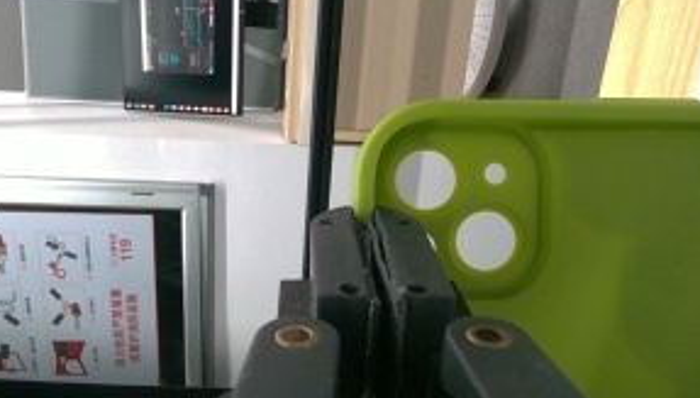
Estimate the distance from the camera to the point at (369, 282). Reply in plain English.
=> The point at (369, 282) sits about 8.4 cm away.
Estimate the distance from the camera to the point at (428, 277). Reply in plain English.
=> The point at (428, 277) sits about 8.1 cm away.
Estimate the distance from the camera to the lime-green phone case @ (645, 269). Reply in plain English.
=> The lime-green phone case @ (645, 269) sits about 10.1 cm away.
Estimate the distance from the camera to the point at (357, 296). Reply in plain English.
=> The point at (357, 296) sits about 7.8 cm away.
